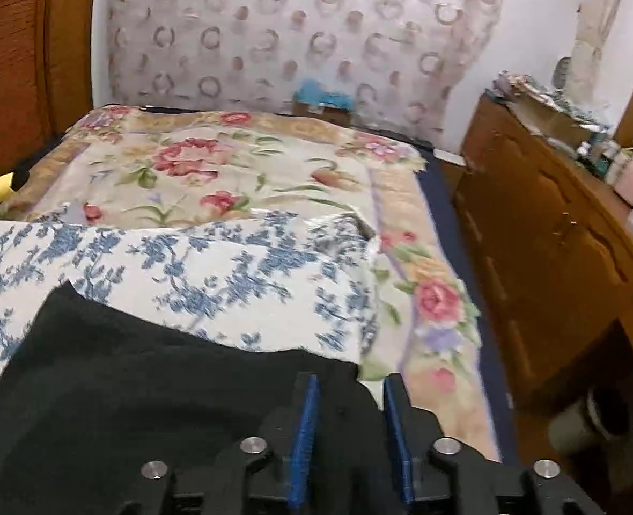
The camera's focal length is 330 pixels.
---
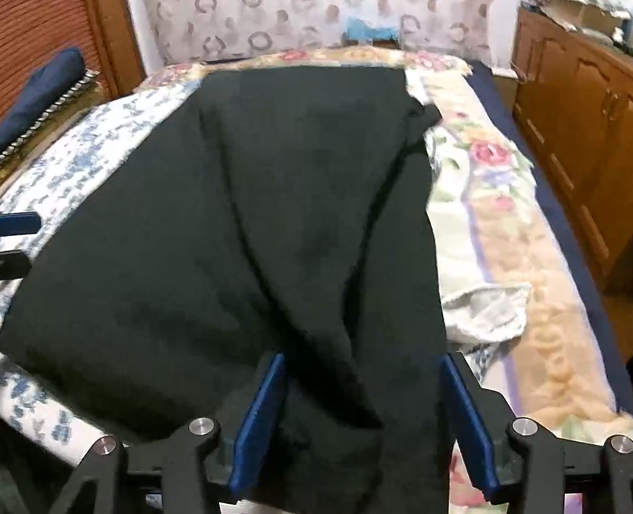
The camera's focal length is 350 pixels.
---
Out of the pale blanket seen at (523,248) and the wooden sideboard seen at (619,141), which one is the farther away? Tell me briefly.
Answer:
The wooden sideboard, by depth.
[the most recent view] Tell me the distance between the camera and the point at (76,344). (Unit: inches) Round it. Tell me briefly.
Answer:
Close to 4 inches.
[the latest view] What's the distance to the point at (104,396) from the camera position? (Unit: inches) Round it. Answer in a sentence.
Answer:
It's 4 inches away.
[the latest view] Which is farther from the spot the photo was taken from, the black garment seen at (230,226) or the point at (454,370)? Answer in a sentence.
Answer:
The black garment seen at (230,226) is further.
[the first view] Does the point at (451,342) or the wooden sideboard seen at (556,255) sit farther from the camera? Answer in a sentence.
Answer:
That's the wooden sideboard seen at (556,255).
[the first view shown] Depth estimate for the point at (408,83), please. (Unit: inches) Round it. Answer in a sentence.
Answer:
The point at (408,83) sits about 62 inches away.
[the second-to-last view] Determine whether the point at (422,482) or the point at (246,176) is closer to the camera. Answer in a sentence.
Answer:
The point at (422,482) is closer to the camera.
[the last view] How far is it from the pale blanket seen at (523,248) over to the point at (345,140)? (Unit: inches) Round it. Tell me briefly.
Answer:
Just about 16 inches.
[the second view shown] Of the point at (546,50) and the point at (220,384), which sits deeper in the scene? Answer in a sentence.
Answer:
The more distant is the point at (546,50).
